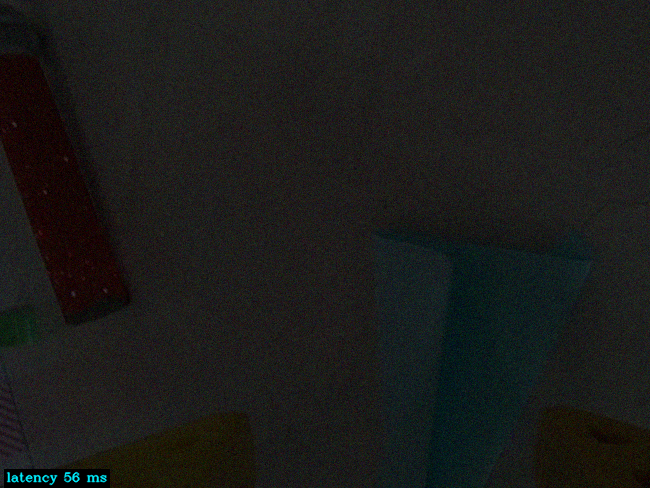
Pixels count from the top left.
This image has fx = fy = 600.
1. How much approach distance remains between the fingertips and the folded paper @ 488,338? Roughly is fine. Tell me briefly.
Around 9 cm forward.
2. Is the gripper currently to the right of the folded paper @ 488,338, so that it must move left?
no
